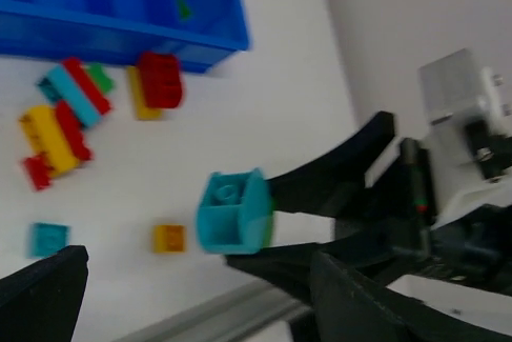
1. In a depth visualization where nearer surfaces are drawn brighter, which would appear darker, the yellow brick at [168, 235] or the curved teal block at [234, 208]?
the yellow brick
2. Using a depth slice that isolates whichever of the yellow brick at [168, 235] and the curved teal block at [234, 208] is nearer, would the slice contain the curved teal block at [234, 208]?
yes
